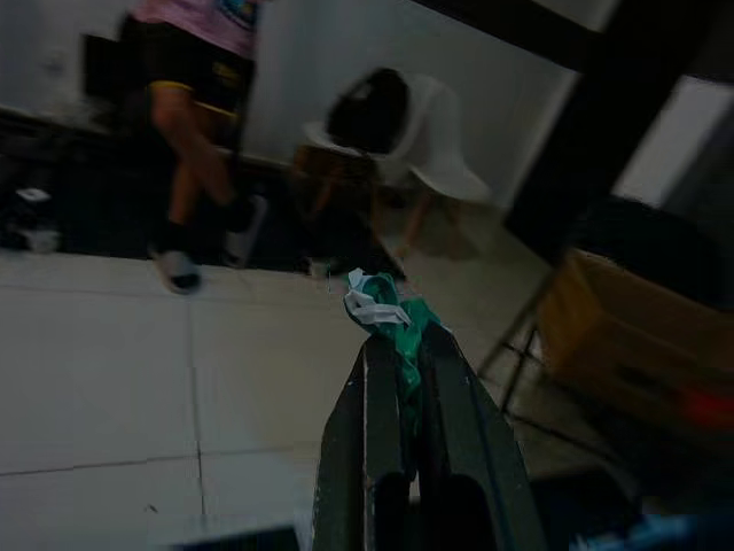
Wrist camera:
Given 30 inches, is point (556, 297) nearer the camera than that? Write 1 for yes and 0 for no.
Answer:
0
How far is point (564, 288) away from point (556, 297)?
Answer:
roughly 1.3 inches
Distance of point (210, 468) from the lens?
Answer:
roughly 36.6 inches
Is point (164, 292) less than 110 inches out from the lens? Write 1 for yes and 0 for no.
Answer:
1
What depth does the camera see point (162, 251) at?
Answer:
roughly 55.7 inches
